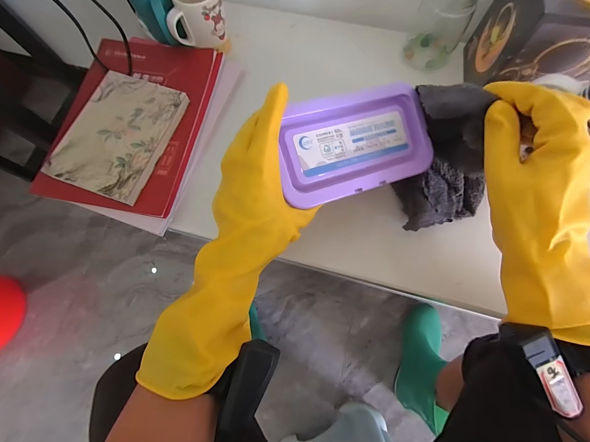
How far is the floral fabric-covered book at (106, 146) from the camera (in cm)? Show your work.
Endpoints: (146, 80), (86, 190)
Physical size ≈ 18.1 cm
Apparent size = √((146 - 86)² + (190 - 80)²) = 125 px
Focal length ≈ 270 px
Distance from the camera = focal length × physical size / apparent size = 270 × 18.1 / 125 = 39.1 cm
